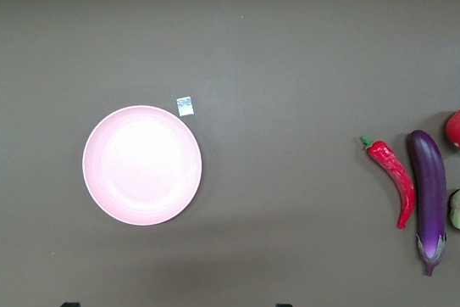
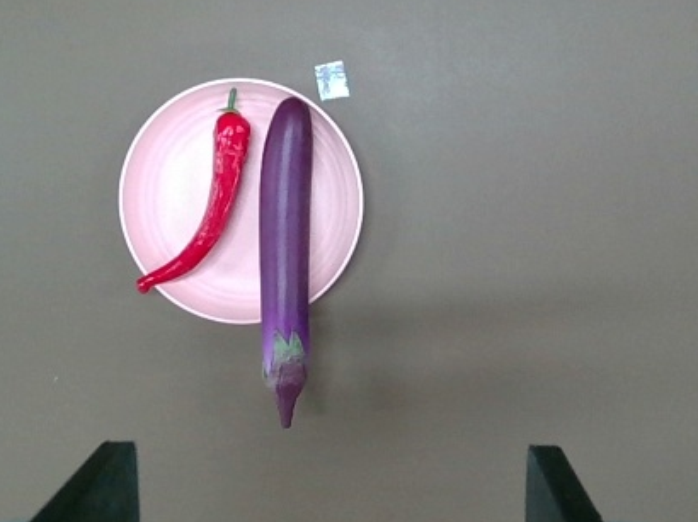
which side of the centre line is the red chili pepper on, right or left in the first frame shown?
Right.
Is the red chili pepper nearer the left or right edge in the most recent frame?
Left.
